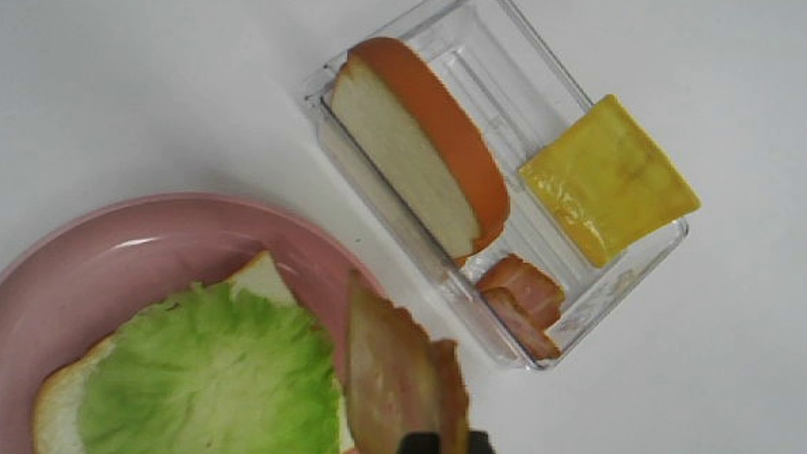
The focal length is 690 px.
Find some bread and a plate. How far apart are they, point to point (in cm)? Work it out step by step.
Bread: at (394, 106), depth ≈ 27.4 cm
Plate: at (120, 259), depth ≈ 33.9 cm
Difference across the image ≈ 14.8 cm
Depth difference = 33.9 − 27.4 = 6.5 cm
Distance = √(difference across the image² + depth difference²) = √(14.8² + 6.5²) = 16.2 cm
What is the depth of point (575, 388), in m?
0.415
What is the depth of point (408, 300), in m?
0.392
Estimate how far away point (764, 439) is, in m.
0.449
